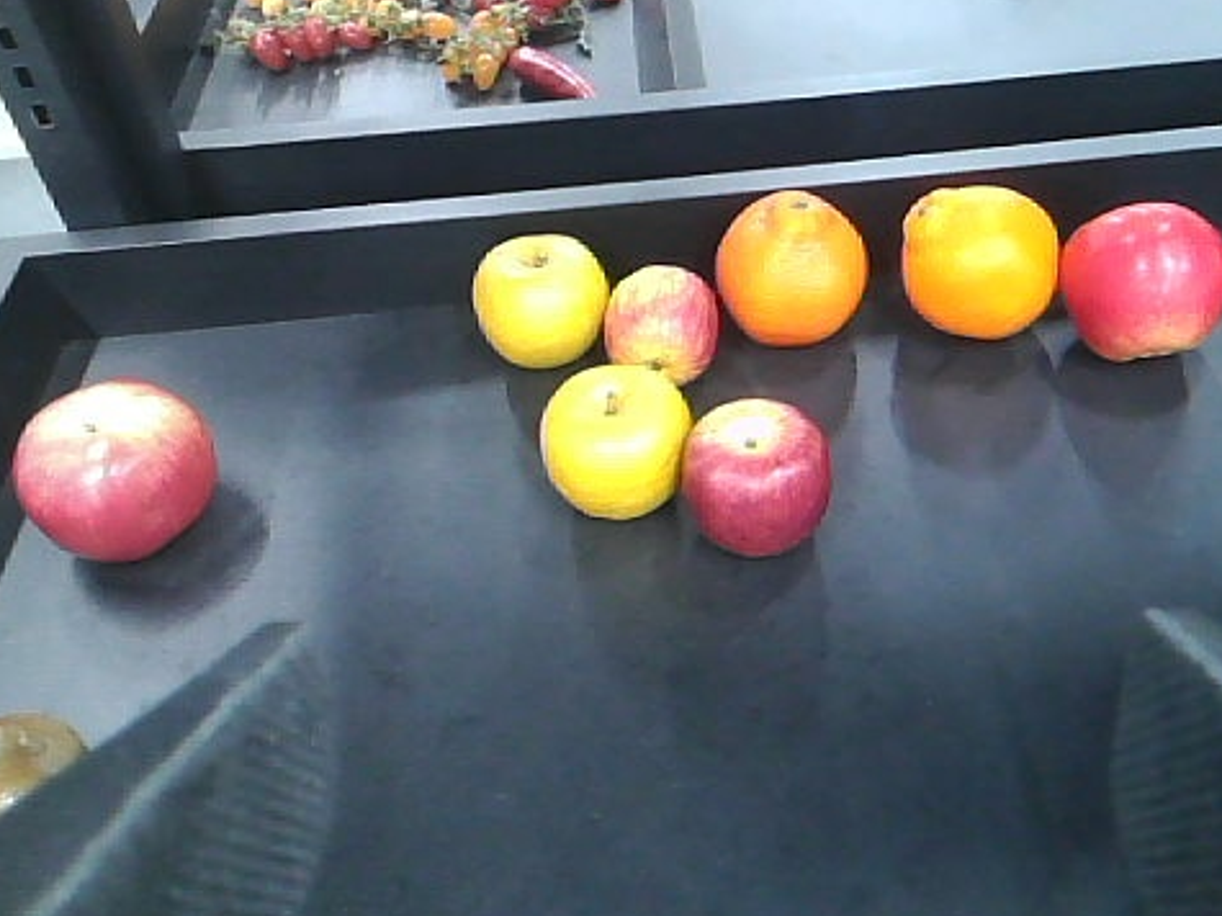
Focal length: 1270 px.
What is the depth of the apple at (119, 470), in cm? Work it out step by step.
Real size ≈ 9.1 cm
Edges: (51, 402), (182, 533)
Size in the image = √((182 - 51)² + (533 - 402)²) = 185 px
Depth = focal length · real size / size in the image = 1270 · 9.1 / 185 = 62.5 cm
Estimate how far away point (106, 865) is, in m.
0.078
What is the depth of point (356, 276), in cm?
80.4
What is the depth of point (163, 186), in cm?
82.2
